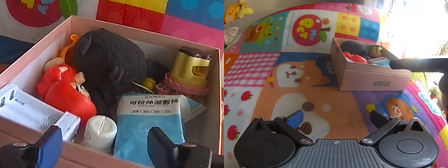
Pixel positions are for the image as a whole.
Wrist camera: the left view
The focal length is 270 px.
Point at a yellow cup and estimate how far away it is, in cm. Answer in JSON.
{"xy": [192, 68], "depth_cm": 28.1}
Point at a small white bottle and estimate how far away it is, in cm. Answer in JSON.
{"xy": [102, 130], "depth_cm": 21.6}
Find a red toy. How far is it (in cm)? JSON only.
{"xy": [68, 92], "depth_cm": 24.6}
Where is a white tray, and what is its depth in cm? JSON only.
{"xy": [24, 106], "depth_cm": 23.1}
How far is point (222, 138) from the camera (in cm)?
27.0
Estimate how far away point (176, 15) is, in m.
0.364
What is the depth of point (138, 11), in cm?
37.9
